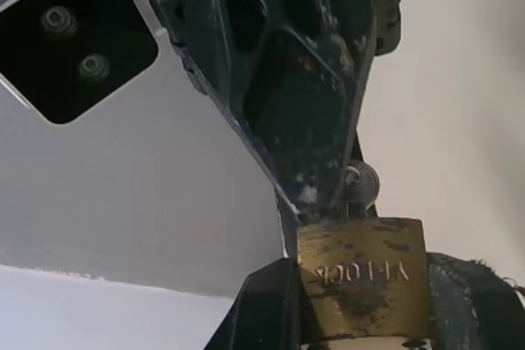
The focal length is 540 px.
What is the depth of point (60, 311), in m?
0.741
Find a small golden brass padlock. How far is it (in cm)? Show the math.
Position in the image: (363, 268)
Opposite edges: (305, 289), (426, 283)
Apparent size = √((426 - 305)² + (289 - 283)²) = 121 px
True size ≈ 2.1 cm
Depth = focal length × true size / apparent size = 540 × 2.1 / 121 = 9.4 cm
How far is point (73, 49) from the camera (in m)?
0.136
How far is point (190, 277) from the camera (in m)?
0.803
